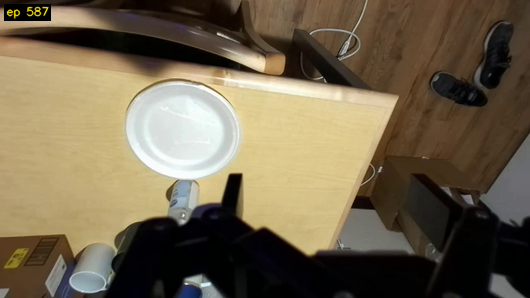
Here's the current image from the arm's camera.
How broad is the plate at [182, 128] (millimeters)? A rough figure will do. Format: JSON {"answer_mm": 223}
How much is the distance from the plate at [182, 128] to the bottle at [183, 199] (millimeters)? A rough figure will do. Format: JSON {"answer_mm": 143}
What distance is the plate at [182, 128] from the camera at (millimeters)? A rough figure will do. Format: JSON {"answer_mm": 609}
